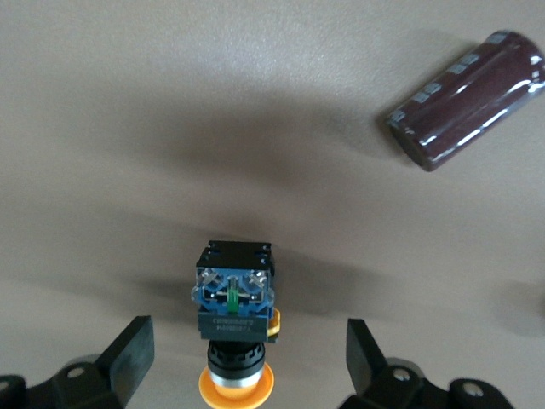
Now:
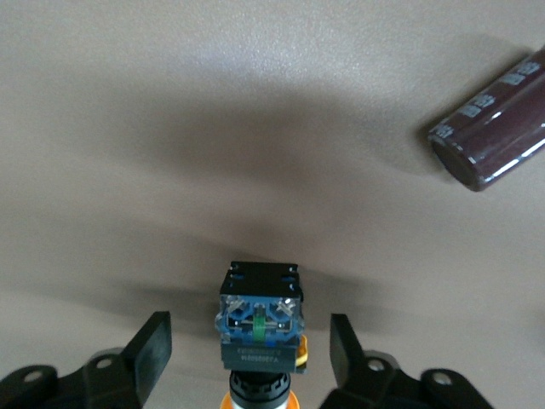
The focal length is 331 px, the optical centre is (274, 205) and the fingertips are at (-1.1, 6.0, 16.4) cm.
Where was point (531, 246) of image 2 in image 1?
[486, 226]
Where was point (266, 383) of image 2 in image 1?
[241, 352]
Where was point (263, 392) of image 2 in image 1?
[238, 360]
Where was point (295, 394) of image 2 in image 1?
[270, 365]
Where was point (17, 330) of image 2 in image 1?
[18, 320]
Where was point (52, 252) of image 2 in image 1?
[49, 243]
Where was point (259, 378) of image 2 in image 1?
[234, 348]
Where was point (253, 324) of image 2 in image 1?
[227, 295]
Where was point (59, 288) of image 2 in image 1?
[57, 279]
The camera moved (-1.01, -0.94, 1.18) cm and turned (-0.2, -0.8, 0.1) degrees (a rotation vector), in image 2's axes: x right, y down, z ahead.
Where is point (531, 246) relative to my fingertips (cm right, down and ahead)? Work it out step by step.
In image 1: (486, 226)
Lens distortion: small
Corrected for the turn = (486, 226) rotated by (0.2, 0.8, -0.1) degrees = (493, 225)
Shift in x = 493 - 531 = -38 px
Pixels from centre = 493 - 274 = 219 px
Depth = (focal length × move right - pixels from centre × move ahead) / shift = (331 × (-1.01) - 219 × 1.18) / (-38) = (-334.31 - 258.42) / (-38) = -592.73 / (-38) = 15.6 cm
Right of the camera ≈ 12.3 cm
Down from the camera ≈ 2.0 cm
Offset = (right, down, depth) - fingertips = (12.3, 2.0, 15.6) - (-1.1, 6.0, 16.4) = (13.4, -4.0, -0.8) cm
Would the fingertips close on that exact spot? no
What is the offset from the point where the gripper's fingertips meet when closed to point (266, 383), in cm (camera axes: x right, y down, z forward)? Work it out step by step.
In image 1: (241, 352)
Lens distortion: small
Corrected for the turn = (241, 352) rotated by (0.2, 0.8, -0.1) degrees = (246, 350)
Shift in y = 350 - 383 = -33 px
Pixels from centre = 350 - 205 = 145 px
Depth = (focal length × move down - pixels from centre × move ahead) / shift = (331 × (-0.94) - 145 × 1.18) / (-33) = (-311.14 - 171.1) / (-33) = -482.24 / (-33) = 14.6 cm
Right of the camera = (x - centre x) × depth / focal length = (266 - 274) × 14.6 / 331 = -0.4 cm
Down from the camera = (y - centre y) × depth / focal length = (383 - 205) × 14.6 / 331 = 7.9 cm
Offset = (right, down, depth) - fingertips = (-0.4, 7.9, 14.6) - (-1.1, 6.0, 16.4) = (0.7, 1.9, -1.8) cm
Would the fingertips close on that exact spot? maybe
